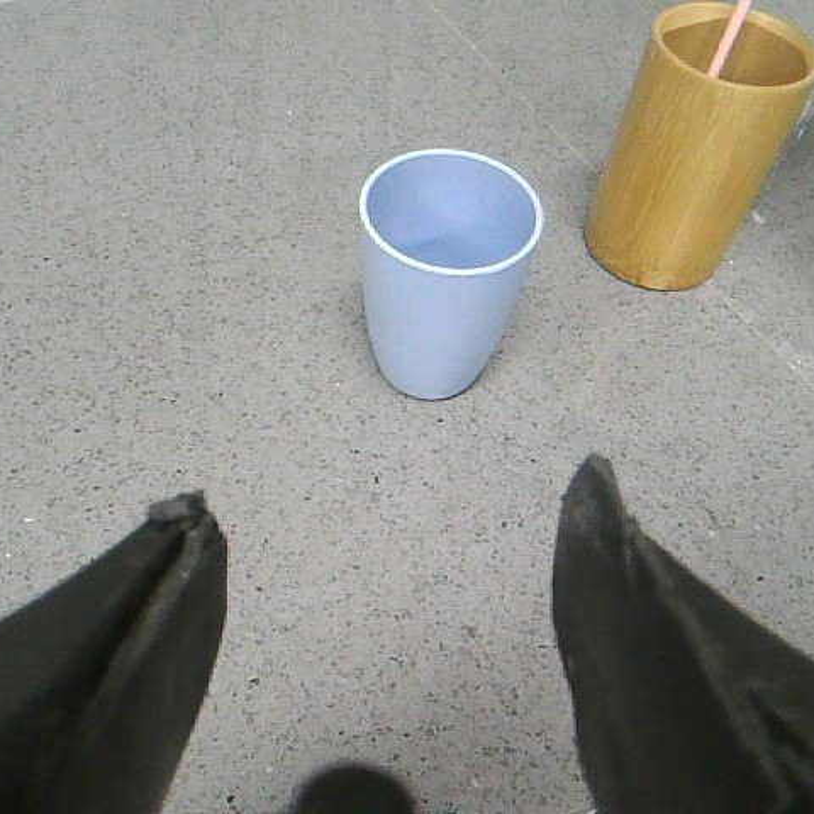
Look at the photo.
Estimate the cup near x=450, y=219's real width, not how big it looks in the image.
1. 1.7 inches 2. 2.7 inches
2

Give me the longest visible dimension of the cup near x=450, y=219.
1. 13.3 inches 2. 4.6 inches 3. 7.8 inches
2

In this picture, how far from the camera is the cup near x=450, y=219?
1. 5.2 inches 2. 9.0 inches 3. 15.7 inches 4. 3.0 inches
3

